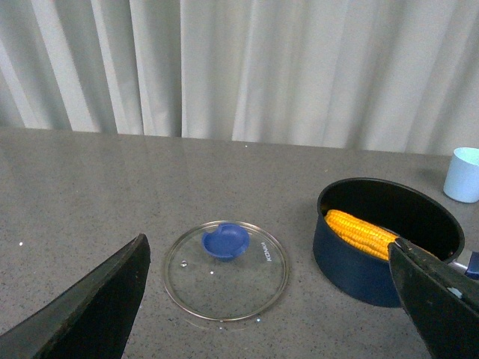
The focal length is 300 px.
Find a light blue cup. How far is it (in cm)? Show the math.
Location: (461, 186)
Edges: (461, 147), (461, 201)
Span in pixels = 201 − 147 = 54 px
Actual span ≈ 10.3 cm
Depth = focal length × actual span / span in pixels = 300 × 10.3 / 54 = 57.2 cm
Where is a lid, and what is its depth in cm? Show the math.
Location: (215, 286)
Edges: (164, 267), (288, 274)
Span in pixels = √((288 − 164)² + (274 − 267)²) = 124 px
Actual span ≈ 16.6 cm
Depth = focal length × actual span / span in pixels = 300 × 16.6 / 124 = 40.2 cm
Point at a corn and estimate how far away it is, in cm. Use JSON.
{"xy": [364, 235], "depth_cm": 37.5}
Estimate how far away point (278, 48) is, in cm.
64.1
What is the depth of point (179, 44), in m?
0.661
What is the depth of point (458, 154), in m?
0.557
